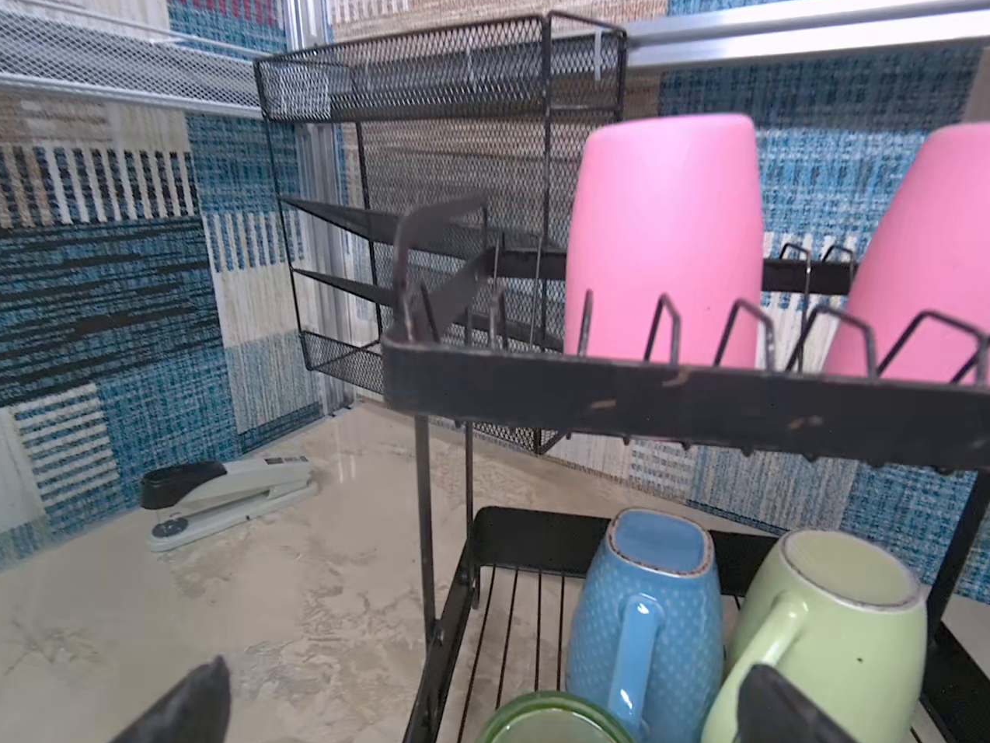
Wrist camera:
Prompt: If the gripper must move toward the blue mug at (x=645, y=630), should it shift right or left in the camera image?
Response: right

Prompt: Someone behind the camera is looking at the blue mug at (x=645, y=630). Which way should they turn their head to see the pale-green mug at (x=831, y=620), left or right?
Response: right

